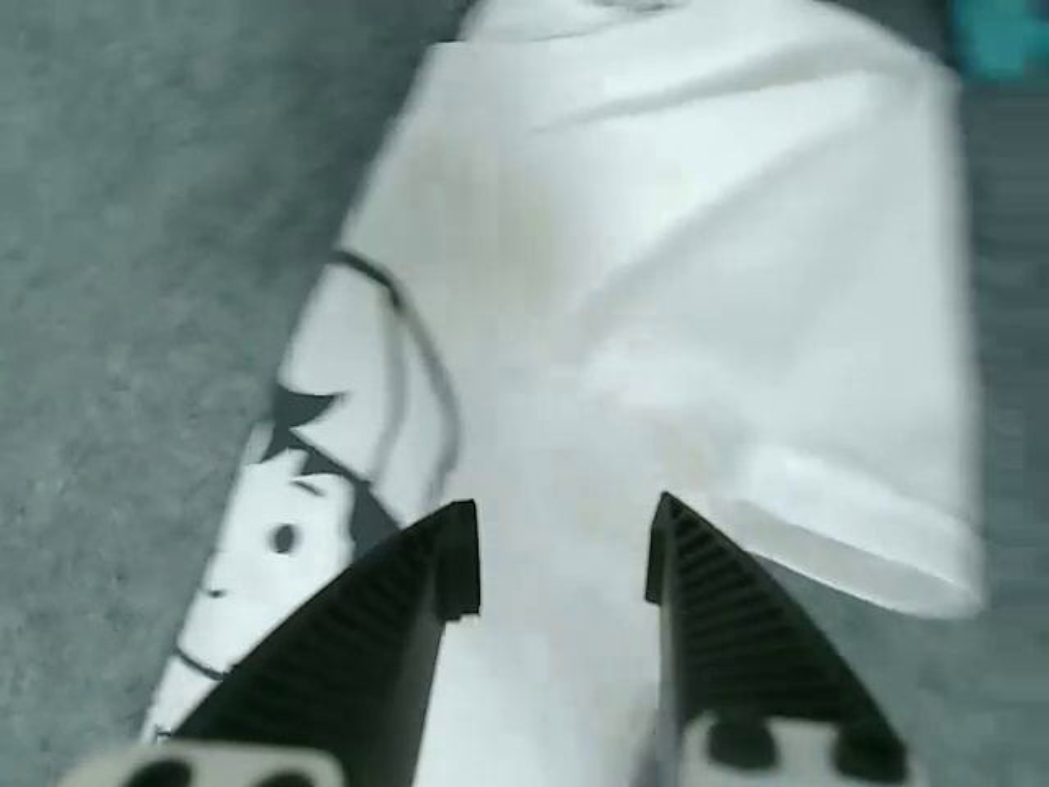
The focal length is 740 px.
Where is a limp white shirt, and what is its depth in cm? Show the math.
Location: (690, 297)
Endpoints: (281, 393), (977, 393)
Apparent size = 977 - 281 = 696 px
Real size ≈ 19.7 cm
Distance = focal length × real size / apparent size = 740 × 19.7 / 696 = 20.9 cm
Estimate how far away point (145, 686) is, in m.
0.247
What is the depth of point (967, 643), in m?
0.206
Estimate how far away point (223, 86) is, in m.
0.218
